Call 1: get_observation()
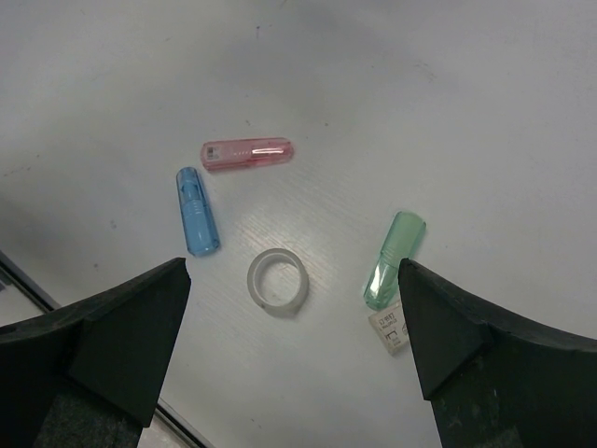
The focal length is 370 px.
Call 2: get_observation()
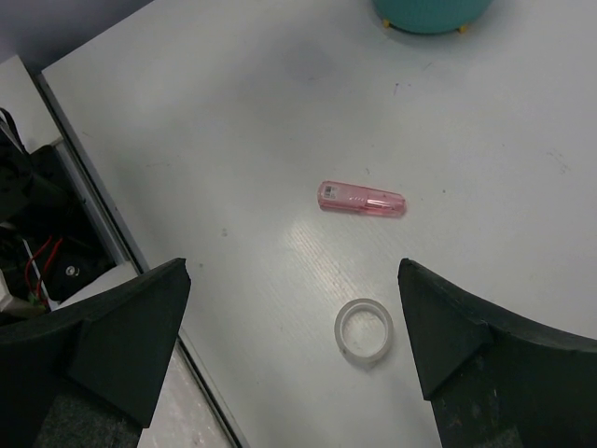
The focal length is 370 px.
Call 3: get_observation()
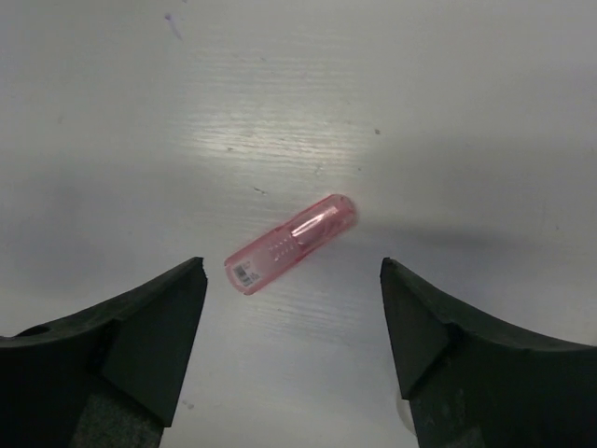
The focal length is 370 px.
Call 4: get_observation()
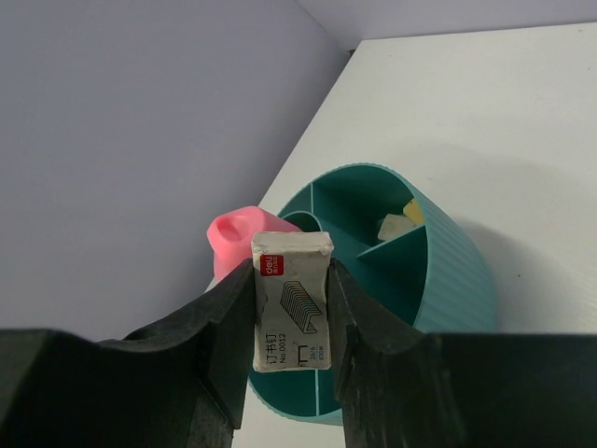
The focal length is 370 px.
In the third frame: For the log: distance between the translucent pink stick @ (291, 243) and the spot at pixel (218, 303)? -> about 69 millimetres
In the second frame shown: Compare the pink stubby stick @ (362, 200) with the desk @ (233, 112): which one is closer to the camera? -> the pink stubby stick
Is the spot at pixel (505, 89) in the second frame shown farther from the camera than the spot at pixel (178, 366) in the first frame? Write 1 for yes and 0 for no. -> 1
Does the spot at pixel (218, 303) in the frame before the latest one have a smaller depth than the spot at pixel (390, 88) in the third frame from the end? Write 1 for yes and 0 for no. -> 1
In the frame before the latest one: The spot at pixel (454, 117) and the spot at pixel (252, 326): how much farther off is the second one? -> about 40 millimetres
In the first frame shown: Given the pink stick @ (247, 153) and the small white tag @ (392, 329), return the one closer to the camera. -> the small white tag
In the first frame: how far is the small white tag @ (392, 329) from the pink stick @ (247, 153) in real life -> about 197 millimetres
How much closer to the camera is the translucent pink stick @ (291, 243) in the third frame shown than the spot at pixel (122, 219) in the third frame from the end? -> 191 millimetres
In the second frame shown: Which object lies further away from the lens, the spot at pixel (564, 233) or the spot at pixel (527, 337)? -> the spot at pixel (564, 233)
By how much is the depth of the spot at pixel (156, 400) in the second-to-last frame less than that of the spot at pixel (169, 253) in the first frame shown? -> 227 millimetres
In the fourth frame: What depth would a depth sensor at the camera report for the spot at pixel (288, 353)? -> about 136 millimetres
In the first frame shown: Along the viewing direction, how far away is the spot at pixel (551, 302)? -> about 291 millimetres
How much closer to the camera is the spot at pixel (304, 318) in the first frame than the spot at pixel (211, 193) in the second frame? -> 92 millimetres
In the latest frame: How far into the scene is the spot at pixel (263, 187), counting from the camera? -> about 559 millimetres
